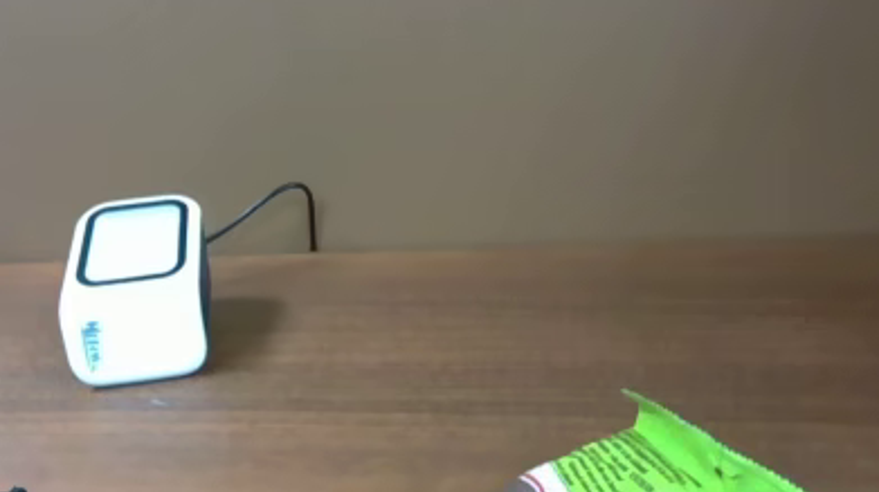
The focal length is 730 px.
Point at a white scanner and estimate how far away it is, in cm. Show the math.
Pixel: (138, 268)
Edges: (61, 298), (207, 283)
Size in the image = √((207 − 61)² + (298 − 283)²) = 147 px
Real size ≈ 9.1 cm
Distance = focal length × real size / size in the image = 730 × 9.1 / 147 = 45.2 cm
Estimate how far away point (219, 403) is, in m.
0.449
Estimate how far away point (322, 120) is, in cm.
59.4
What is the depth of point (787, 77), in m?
0.548
